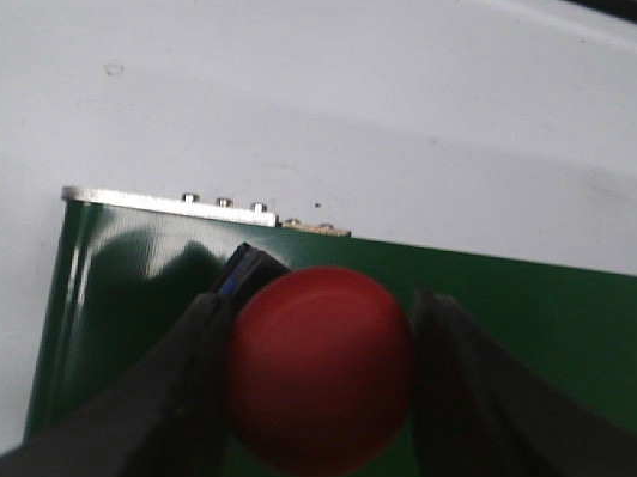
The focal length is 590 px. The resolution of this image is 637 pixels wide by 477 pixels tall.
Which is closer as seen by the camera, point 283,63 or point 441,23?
point 283,63

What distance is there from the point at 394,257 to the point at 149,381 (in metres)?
0.18

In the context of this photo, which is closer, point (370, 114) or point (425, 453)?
point (425, 453)

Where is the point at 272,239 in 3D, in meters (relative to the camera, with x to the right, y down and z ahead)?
(-0.019, 0.000, 0.236)

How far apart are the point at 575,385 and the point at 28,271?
0.838 feet

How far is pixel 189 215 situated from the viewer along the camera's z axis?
225 mm

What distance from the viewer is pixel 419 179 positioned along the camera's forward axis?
1.103 ft

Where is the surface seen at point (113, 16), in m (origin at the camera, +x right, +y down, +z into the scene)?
(-0.102, -0.111, 0.288)

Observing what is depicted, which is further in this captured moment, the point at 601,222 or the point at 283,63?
the point at 601,222

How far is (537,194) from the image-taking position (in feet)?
1.19

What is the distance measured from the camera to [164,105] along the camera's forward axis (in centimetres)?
29.2

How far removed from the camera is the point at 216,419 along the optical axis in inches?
4.22

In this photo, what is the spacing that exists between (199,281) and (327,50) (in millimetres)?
165

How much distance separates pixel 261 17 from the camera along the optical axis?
31.3 cm

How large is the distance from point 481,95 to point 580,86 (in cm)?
7.7

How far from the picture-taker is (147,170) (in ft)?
0.94

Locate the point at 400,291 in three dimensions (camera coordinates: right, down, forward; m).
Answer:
(0.035, 0.022, 0.253)

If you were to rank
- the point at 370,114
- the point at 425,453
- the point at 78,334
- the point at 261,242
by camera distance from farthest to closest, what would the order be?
the point at 370,114 → the point at 261,242 → the point at 78,334 → the point at 425,453

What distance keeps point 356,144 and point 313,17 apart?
0.07 metres

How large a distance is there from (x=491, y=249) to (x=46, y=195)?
0.24 m

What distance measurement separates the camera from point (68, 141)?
277mm

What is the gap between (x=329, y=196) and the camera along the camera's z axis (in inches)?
12.50

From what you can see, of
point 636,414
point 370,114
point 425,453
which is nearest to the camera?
point 425,453
